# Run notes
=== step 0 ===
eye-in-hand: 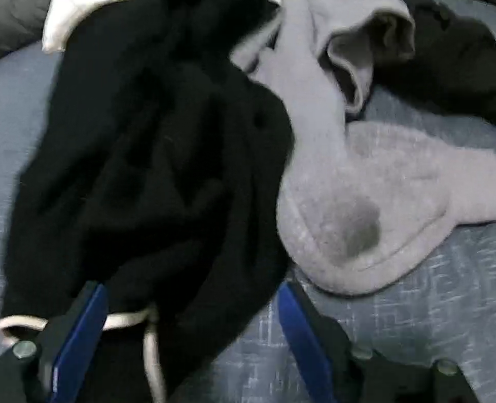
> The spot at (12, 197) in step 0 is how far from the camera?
245 millimetres
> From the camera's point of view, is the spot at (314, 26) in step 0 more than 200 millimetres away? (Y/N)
Y
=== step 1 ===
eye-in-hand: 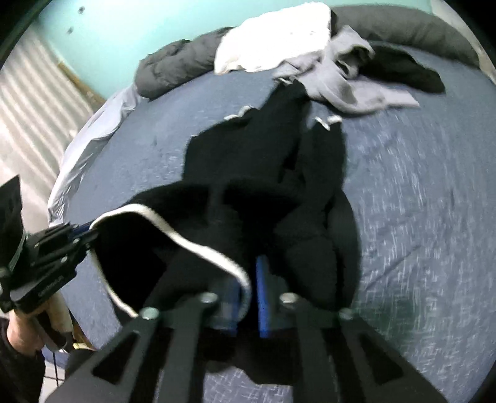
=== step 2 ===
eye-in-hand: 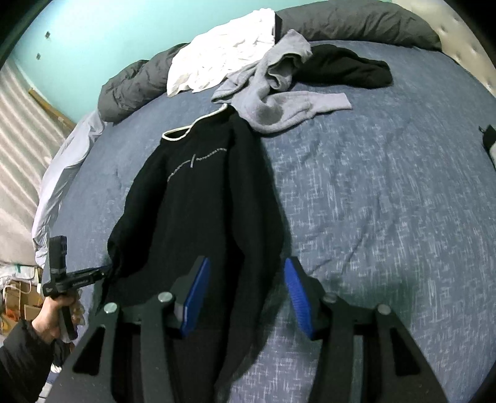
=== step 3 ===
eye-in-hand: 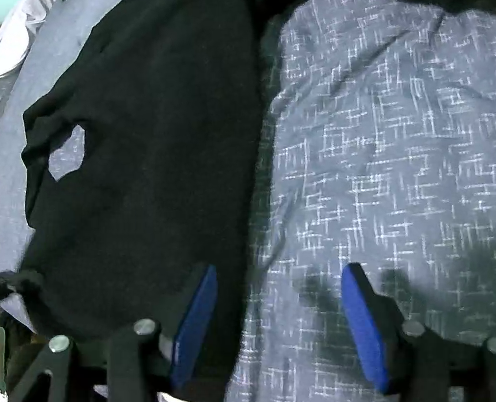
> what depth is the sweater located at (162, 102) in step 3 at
268 millimetres
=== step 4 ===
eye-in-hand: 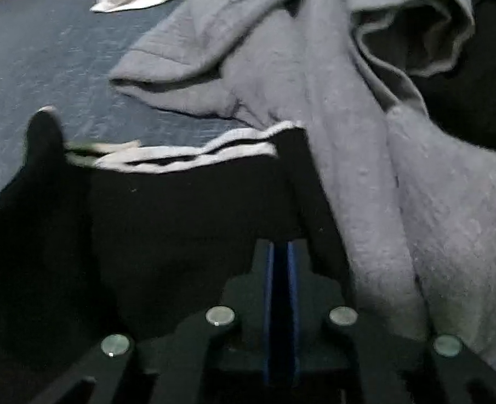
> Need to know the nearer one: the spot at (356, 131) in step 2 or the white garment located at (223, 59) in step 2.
The spot at (356, 131) in step 2
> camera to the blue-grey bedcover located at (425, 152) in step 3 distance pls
152 millimetres
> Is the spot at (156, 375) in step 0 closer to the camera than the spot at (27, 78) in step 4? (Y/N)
Y
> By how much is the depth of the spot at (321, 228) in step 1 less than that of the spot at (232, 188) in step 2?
85 millimetres
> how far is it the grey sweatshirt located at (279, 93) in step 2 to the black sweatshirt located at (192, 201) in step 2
300 millimetres
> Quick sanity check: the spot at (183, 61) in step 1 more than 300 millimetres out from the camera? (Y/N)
Y
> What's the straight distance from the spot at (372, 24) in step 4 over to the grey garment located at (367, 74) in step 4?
31 millimetres
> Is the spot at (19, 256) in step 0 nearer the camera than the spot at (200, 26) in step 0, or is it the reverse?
The spot at (19, 256) in step 0
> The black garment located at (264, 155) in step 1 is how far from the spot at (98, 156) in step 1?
1011 millimetres
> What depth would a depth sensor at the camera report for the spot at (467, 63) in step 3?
144 millimetres
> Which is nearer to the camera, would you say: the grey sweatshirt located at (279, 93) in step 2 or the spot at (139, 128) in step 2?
The grey sweatshirt located at (279, 93) in step 2
